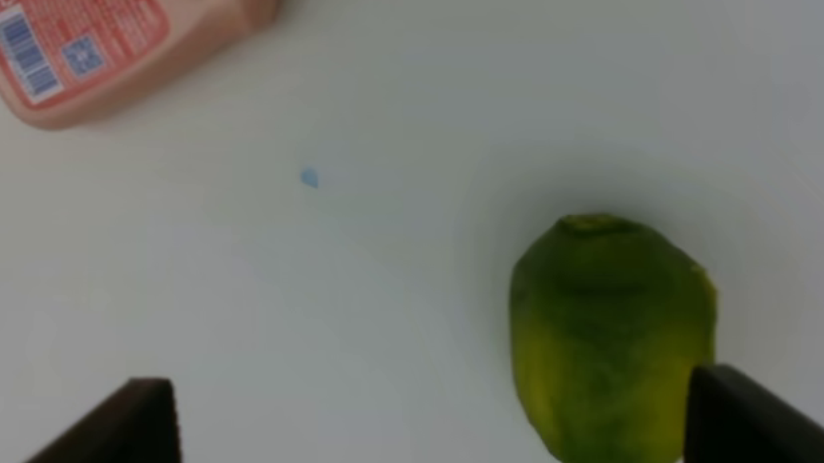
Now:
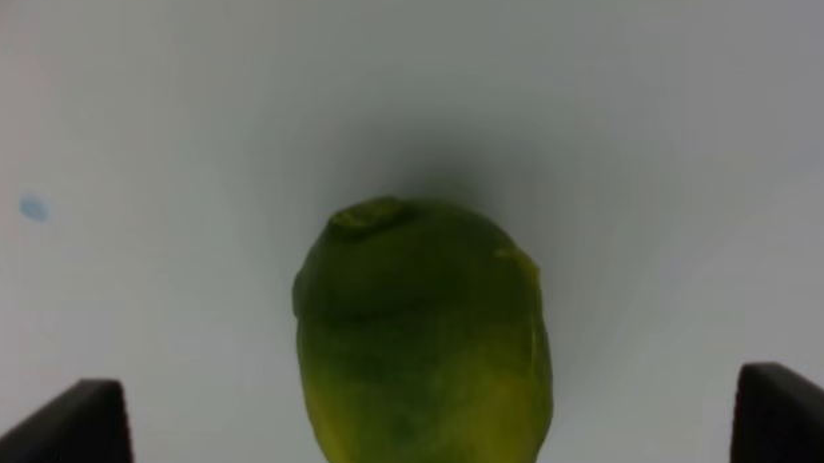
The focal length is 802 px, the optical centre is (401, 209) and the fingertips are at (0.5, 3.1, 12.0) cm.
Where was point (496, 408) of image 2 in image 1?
[676, 384]
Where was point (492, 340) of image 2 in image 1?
[682, 332]
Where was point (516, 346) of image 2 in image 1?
[698, 341]
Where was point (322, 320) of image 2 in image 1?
[554, 288]
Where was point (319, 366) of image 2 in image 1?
[544, 323]
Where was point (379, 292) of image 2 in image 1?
[601, 275]
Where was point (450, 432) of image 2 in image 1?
[639, 396]
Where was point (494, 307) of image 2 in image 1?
[686, 306]
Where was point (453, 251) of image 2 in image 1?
[658, 258]
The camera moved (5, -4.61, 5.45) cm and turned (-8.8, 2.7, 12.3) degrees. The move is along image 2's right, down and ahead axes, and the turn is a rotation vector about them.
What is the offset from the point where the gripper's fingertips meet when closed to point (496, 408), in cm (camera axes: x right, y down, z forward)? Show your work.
Same point in image 1: (676, 384)
Lens distortion: small
Corrected for the turn = (676, 384) rotated by (8.8, -2.7, -12.3) degrees = (648, 201)
Disparity in y = 201 − 408 = -207 px
Pixels from centre = 201 − 209 = -8 px
Depth = (focal length × move down − pixels from centre × move ahead) ÷ disparity = (802 × (-4.61) − (-8) × 5.45) ÷ (-207) = (-3697.22 − (-43.6)) ÷ (-207) = -3653.62 ÷ (-207) = 17.7 cm
Right of the camera = (x − centre x) × depth ÷ focal length = (496 − 401) × 17.7 ÷ 802 = 2.1 cm
Down from the camera = (y − centre y) × depth ÷ focal length = (408 − 209) × 17.7 ÷ 802 = 4.4 cm
Offset = (right, down, depth) − fingertips = (2.1, 4.4, 17.7) − (0.5, 3.1, 12.0) = (1.6, 1.3, 5.7) cm
Between the fingers? no
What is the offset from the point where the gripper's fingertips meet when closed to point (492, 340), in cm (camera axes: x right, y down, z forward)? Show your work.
Same point in image 1: (682, 332)
Lens distortion: small
Corrected for the turn = (682, 332) rotated by (8.8, -2.7, -12.3) degrees = (645, 151)
Disparity in y = 151 − 340 = -189 px
Pixels from centre = 151 − 209 = -58 px
Depth = (focal length × move down − pixels from centre × move ahead) ÷ disparity = (802 × (-4.61) − (-58) × 5.45) ÷ (-189) = (-3697.22 − (-316.1)) ÷ (-189) = -3381.12 ÷ (-189) = 17.9 cm
Right of the camera = (x − centre x) × depth ÷ focal length = (492 − 401) × 17.9 ÷ 802 = 2.0 cm
Down from the camera = (y − centre y) × depth ÷ focal length = (340 − 209) × 17.9 ÷ 802 = 2.9 cm
Offset = (right, down, depth) − fingertips = (2.0, 2.9, 17.9) − (0.5, 3.1, 12.0) = (1.5, -0.2, 5.9) cm
Between the fingers? no
